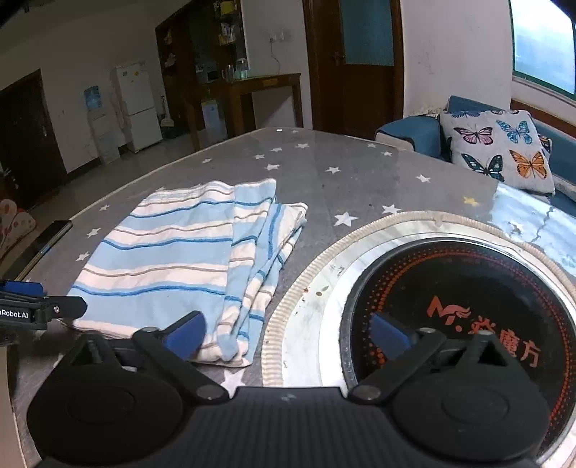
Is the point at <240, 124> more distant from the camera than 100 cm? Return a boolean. True
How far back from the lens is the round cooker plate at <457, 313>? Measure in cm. 17.6 cm.
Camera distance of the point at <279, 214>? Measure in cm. 25.0 cm.
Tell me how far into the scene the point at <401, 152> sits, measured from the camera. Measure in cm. 44.5 cm.
